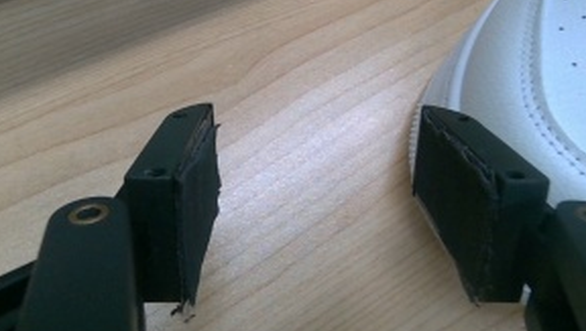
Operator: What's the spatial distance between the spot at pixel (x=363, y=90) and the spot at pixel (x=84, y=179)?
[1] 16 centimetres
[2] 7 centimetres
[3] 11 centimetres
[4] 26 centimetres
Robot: [3]
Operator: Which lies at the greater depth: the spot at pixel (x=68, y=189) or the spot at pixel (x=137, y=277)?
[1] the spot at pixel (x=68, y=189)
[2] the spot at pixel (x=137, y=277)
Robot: [1]
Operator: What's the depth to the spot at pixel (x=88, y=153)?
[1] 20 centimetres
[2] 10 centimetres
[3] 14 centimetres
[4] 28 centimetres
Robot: [3]
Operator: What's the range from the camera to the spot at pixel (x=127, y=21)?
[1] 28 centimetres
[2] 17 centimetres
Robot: [2]
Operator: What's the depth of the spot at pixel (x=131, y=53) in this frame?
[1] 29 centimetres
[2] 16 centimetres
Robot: [2]
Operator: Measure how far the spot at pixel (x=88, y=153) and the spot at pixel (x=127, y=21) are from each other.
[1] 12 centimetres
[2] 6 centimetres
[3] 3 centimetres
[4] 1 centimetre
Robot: [2]
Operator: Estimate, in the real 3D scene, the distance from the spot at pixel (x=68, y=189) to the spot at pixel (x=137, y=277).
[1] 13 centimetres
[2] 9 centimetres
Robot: [2]
